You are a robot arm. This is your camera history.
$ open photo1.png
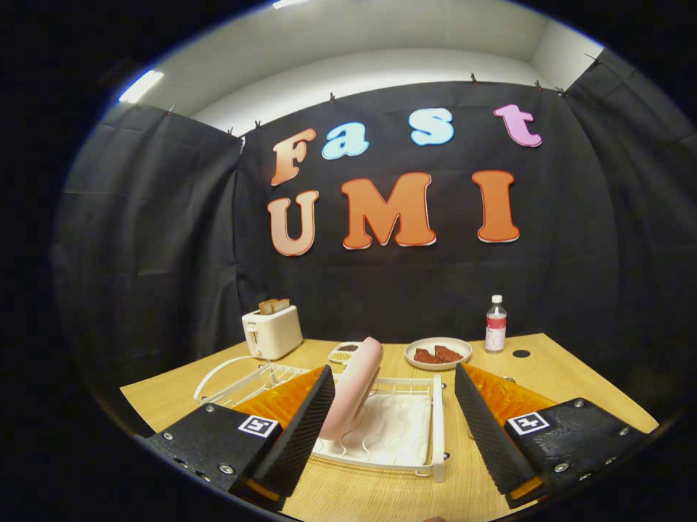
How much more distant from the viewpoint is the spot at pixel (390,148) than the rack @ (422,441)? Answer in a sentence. How much farther the spot at pixel (390,148) is than the rack @ (422,441) from the camera: 59.3 centimeters.
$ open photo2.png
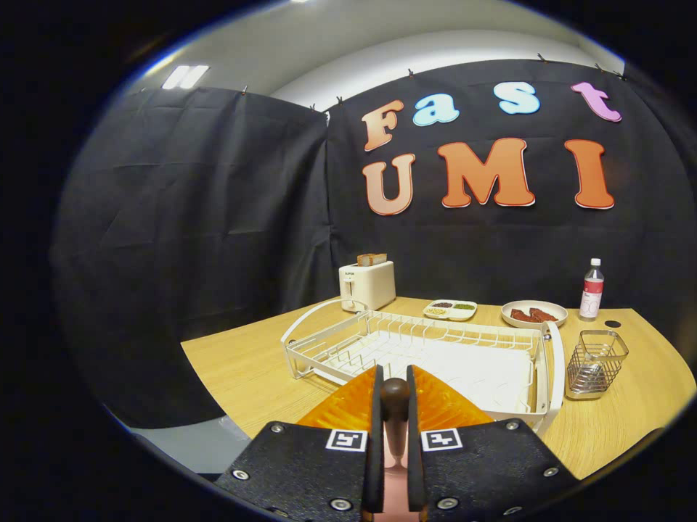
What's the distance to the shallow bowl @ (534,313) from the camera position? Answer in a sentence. Measured from the camera, the shallow bowl @ (534,313) is 49.0 centimeters away.
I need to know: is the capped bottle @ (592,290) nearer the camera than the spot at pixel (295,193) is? yes
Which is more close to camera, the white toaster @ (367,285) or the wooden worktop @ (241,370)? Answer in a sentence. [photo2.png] Of the white toaster @ (367,285) and the wooden worktop @ (241,370), the lower depth value goes to the wooden worktop.
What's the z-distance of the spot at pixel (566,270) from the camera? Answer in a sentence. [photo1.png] From the lens, the spot at pixel (566,270) is about 58.1 centimeters away.
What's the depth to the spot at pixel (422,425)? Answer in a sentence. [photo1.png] The spot at pixel (422,425) has a depth from the camera of 29.0 centimeters.
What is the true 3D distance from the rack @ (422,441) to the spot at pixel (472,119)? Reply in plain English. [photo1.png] Straight-line distance, the rack @ (422,441) to the spot at pixel (472,119): 116.5 centimeters.
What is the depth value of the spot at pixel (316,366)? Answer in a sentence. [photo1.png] The spot at pixel (316,366) has a depth from the camera of 62.8 centimeters.
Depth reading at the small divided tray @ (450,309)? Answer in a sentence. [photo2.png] The image puts the small divided tray @ (450,309) at a depth of 65.0 centimeters.
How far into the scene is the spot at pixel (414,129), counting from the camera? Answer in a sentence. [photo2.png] From where the picture was taken, the spot at pixel (414,129) is about 87.2 centimeters away.
